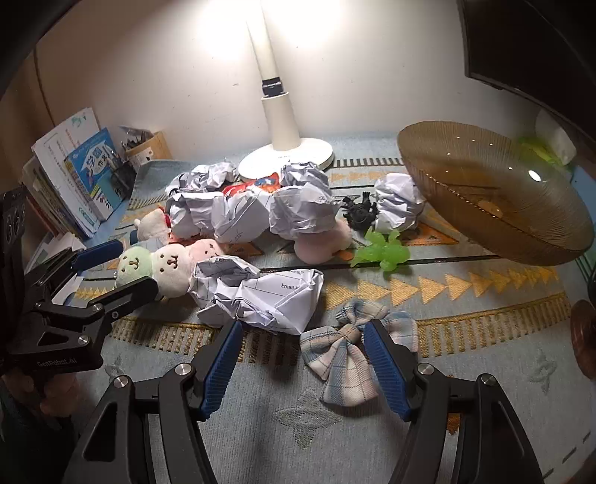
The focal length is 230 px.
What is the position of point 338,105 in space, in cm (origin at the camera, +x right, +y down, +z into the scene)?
(6.9, -28.8, 34.2)

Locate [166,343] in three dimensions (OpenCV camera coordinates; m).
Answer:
(-0.124, 0.074, 0.178)

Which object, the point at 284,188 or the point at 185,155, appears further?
the point at 185,155

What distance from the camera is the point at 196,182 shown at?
29.3 centimetres

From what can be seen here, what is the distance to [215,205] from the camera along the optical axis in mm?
219

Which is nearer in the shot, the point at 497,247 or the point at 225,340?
the point at 225,340

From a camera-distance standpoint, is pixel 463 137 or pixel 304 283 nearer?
pixel 304 283

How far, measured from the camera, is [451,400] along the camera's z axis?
5.8 centimetres

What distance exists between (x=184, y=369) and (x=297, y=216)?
0.126 metres

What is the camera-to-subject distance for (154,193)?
41.1cm

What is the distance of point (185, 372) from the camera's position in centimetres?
7.0

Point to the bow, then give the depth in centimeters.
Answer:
(343,354), 13.4 centimeters

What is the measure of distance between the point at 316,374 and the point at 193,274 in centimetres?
12.3

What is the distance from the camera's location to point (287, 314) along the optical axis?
14.8 cm

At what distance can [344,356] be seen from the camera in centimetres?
13.3

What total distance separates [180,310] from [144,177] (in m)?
0.361

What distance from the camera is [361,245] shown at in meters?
0.209

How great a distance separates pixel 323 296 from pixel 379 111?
1.203 feet
